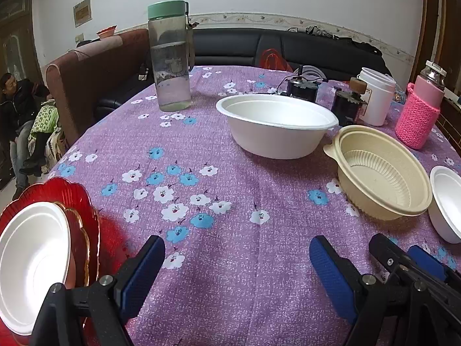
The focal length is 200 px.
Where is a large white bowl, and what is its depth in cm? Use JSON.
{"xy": [276, 124], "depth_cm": 18.0}
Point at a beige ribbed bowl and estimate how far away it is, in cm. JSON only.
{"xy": [382, 173], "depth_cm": 23.5}
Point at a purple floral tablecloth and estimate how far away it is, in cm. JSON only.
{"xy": [225, 190], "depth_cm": 21.4}
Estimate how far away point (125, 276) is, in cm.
7.3
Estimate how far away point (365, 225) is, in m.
0.182
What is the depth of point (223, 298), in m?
0.135
